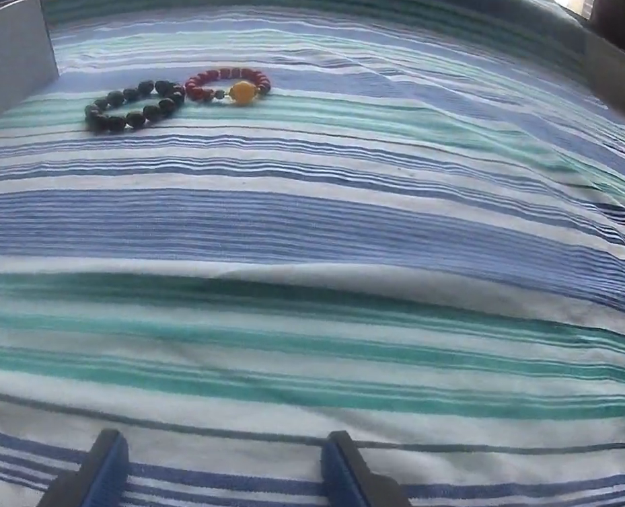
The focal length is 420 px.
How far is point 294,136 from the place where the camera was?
0.250 metres

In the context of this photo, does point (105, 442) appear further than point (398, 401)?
No

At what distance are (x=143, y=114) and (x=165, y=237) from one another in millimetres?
124

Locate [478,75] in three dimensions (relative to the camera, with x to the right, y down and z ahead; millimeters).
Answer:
(202, -211, 428)

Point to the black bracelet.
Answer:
(133, 106)

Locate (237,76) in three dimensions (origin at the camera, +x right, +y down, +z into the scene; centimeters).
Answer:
(-5.4, -14.9, 31.9)

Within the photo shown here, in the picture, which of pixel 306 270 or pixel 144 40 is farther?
pixel 144 40

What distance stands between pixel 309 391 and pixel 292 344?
0.062 ft

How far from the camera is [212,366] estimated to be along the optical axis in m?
0.132

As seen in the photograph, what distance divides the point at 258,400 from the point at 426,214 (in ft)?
0.432

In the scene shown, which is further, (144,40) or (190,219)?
(144,40)

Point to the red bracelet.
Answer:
[231,81]

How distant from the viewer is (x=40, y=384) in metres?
0.115

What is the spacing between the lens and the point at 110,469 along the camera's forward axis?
0.083 m

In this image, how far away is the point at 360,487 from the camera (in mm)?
84

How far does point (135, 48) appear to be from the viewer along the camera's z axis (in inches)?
15.47

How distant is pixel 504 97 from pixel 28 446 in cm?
47.8

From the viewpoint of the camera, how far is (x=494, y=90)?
397 mm

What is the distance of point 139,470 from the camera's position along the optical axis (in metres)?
0.102
